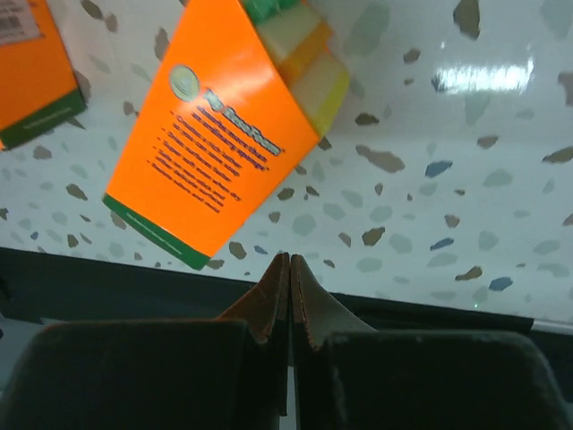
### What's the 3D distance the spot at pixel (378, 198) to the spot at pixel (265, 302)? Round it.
From the spot at pixel (378, 198) to the spot at pixel (265, 302) it is 16 cm.

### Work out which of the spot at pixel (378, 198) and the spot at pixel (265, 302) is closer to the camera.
Looking at the spot at pixel (378, 198) and the spot at pixel (265, 302), what sits nearer the lens is the spot at pixel (265, 302).

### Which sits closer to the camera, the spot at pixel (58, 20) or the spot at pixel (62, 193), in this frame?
In the depth comparison of the spot at pixel (58, 20) and the spot at pixel (62, 193), the closer one is the spot at pixel (58, 20).

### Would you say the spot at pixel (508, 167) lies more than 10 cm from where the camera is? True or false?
true

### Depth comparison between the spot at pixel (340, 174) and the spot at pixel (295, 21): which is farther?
Ranking the spot at pixel (340, 174) and the spot at pixel (295, 21) by depth, the farther comes out as the spot at pixel (340, 174).

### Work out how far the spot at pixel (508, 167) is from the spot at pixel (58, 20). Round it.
In the real scene, the spot at pixel (508, 167) and the spot at pixel (58, 20) are separated by 28 cm, point to point.

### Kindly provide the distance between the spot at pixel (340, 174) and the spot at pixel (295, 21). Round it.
The spot at pixel (340, 174) and the spot at pixel (295, 21) are 10 cm apart.

